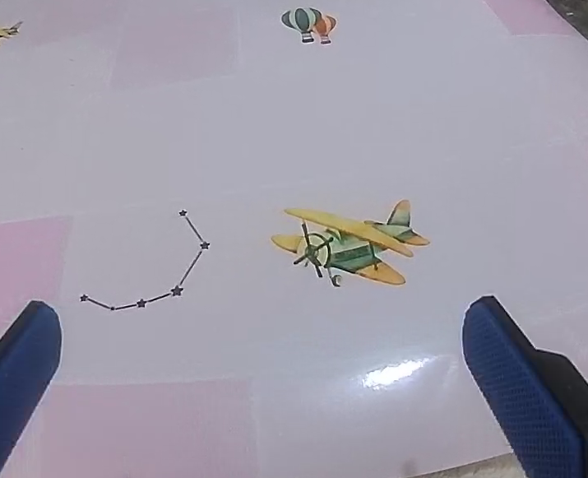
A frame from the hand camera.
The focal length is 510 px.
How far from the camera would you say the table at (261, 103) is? 30.0 cm
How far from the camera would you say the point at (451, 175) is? 25.2 cm
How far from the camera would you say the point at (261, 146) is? 28.0 cm
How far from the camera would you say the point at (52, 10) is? 42.6 cm
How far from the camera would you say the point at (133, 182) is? 27.4 cm
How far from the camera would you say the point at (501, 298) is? 21.0 cm
